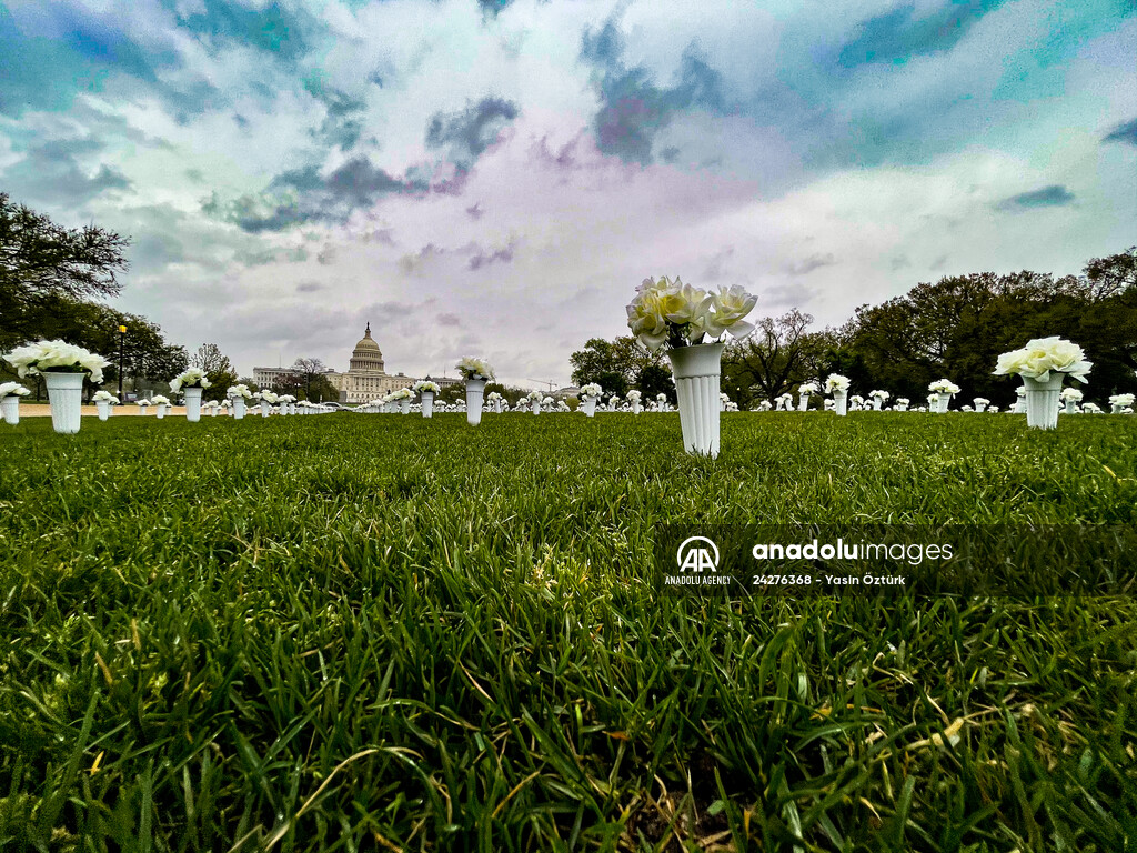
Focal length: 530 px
Going straight from the tall fluted vase at pixel (698, 394) to the white flower bouquet at pixel (687, 313) covers 16 centimeters.
Relative to the camera, the white flower bouquet at pixel (687, 313) sits at a depth of 105 centimeters.
The point at (785, 726) lies at a distance from the point at (700, 375) of about 61 centimeters.
Measured from the camera, the tall fluted vase at pixel (698, 394) is 107 centimeters away.
